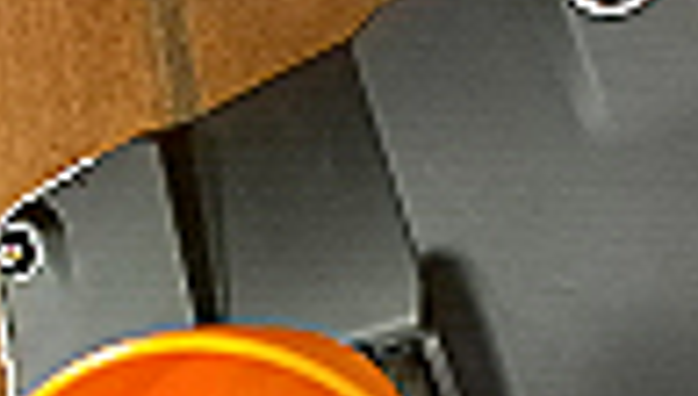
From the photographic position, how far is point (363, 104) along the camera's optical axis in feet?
1.646

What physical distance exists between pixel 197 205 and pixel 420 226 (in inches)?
8.40

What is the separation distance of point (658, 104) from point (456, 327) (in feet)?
0.582

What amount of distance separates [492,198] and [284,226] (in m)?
0.177

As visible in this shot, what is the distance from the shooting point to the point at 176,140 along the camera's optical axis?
0.564 m

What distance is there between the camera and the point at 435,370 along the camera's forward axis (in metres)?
0.378

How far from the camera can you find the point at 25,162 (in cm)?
96.1

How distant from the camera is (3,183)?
97.4cm

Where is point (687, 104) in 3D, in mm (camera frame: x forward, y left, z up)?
(384, -195, 54)

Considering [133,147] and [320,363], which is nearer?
[320,363]

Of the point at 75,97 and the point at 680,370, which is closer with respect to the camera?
the point at 680,370

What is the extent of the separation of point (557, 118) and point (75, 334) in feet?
1.413

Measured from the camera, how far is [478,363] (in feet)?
1.297

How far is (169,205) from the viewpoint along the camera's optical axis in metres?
0.529

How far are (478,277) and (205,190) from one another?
25.8 centimetres

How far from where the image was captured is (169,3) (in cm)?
87.3

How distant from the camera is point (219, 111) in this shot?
57.0 centimetres

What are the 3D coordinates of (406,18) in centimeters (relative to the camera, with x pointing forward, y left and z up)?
(45.4, -3.9, 12.4)

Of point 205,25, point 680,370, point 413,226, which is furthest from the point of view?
point 205,25

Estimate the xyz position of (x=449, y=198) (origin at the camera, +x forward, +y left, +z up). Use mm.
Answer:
(428, -66, 0)

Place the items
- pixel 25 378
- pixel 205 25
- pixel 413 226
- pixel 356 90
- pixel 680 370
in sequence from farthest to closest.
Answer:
pixel 205 25 → pixel 25 378 → pixel 356 90 → pixel 413 226 → pixel 680 370

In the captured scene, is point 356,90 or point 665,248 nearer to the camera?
point 665,248

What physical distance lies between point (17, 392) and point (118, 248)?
18.0 cm
